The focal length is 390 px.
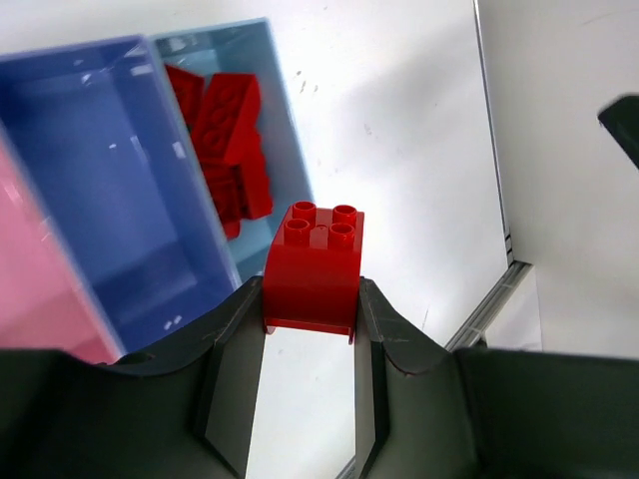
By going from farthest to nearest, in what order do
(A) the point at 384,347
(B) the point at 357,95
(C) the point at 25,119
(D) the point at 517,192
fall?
(D) the point at 517,192
(B) the point at 357,95
(C) the point at 25,119
(A) the point at 384,347

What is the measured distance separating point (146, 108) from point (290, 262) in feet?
0.49

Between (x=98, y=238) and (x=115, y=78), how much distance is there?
99mm

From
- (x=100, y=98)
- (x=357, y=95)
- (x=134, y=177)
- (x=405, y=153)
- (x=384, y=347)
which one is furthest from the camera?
(x=405, y=153)

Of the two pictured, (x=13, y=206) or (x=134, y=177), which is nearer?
(x=13, y=206)

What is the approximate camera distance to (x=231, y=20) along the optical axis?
285 millimetres

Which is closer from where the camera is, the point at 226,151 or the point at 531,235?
the point at 226,151

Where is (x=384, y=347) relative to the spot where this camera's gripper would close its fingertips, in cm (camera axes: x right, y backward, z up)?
(2.0, 6.8, -0.5)

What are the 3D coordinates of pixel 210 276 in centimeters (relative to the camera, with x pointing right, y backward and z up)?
(-7.4, -26.6, -2.3)

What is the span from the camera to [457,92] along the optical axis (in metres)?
0.48

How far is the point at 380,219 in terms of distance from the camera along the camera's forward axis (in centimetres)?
42.7

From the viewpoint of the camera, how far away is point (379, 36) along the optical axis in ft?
1.26

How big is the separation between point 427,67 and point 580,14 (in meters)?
0.21

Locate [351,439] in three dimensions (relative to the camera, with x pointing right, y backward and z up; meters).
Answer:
(0.038, -0.456, -0.230)

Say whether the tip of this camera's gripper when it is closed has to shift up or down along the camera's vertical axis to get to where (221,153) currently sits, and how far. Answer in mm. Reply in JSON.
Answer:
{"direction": "up", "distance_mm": 74}

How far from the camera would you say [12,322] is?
0.23 m

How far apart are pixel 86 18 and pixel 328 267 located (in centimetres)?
22.2

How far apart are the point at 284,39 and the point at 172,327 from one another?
0.24 m

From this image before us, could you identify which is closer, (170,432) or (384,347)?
(170,432)

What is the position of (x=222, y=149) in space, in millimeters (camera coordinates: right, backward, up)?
(-62, -250, 60)

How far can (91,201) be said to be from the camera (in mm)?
244

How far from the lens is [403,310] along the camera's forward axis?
481 mm

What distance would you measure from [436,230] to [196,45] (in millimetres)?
360

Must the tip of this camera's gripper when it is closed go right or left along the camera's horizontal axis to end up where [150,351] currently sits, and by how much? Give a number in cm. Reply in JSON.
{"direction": "left", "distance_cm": 2.8}

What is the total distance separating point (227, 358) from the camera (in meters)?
0.09

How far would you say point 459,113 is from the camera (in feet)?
1.62

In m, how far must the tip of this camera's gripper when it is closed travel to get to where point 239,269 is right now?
0.17
